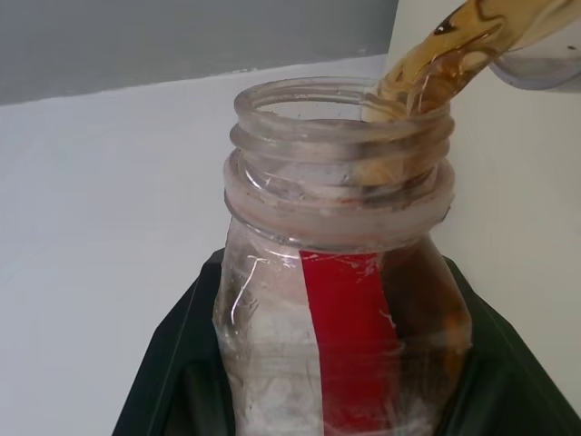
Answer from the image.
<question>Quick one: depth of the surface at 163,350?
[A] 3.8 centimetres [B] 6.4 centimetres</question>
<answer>B</answer>
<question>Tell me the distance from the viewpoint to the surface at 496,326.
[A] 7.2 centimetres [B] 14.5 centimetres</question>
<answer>A</answer>
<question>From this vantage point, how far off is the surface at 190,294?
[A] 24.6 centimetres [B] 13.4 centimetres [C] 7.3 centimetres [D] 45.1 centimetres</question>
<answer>C</answer>
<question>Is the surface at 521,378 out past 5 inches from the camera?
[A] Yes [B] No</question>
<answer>B</answer>
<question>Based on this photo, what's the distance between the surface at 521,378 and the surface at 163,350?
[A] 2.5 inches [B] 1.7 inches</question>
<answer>A</answer>
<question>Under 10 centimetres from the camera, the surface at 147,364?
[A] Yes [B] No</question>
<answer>A</answer>
